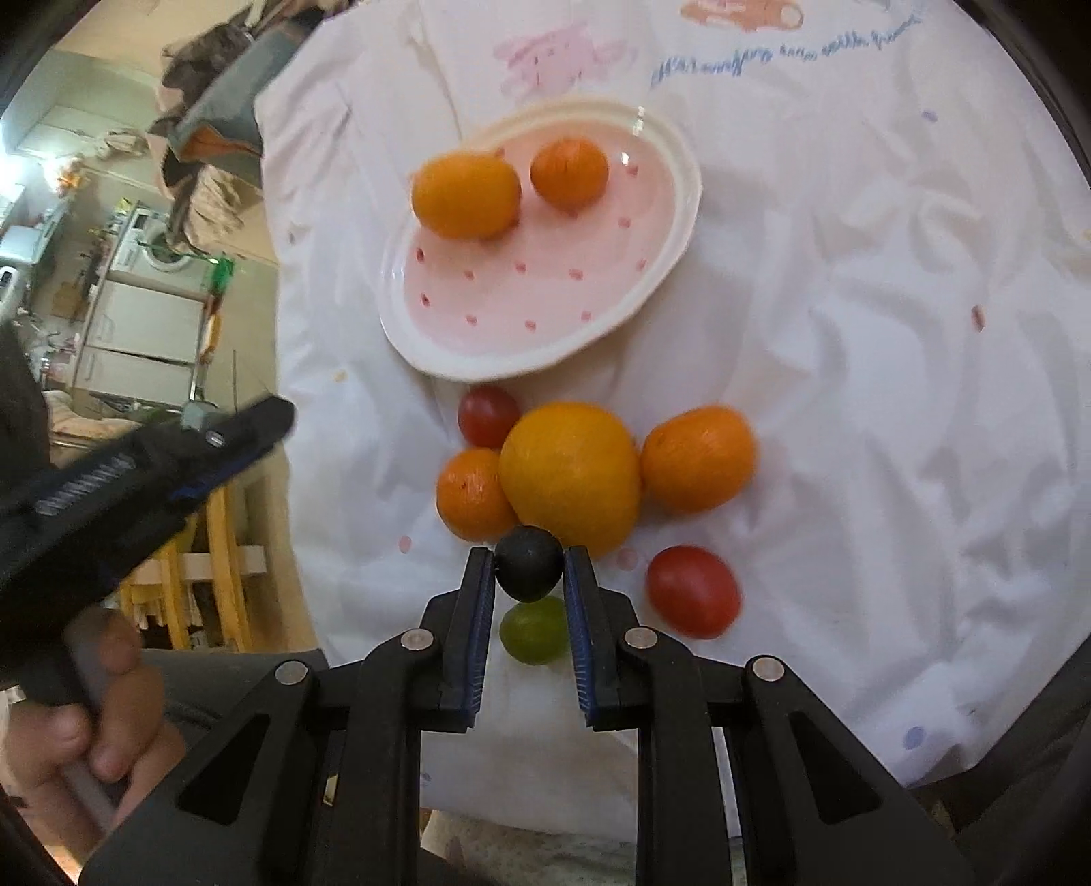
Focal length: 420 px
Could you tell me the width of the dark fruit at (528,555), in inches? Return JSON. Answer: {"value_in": 0.9}
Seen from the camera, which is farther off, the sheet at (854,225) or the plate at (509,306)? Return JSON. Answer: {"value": "plate"}
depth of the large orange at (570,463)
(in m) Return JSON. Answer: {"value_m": 0.145}
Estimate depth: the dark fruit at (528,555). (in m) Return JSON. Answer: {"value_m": 0.123}
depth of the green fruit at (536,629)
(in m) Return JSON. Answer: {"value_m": 0.161}
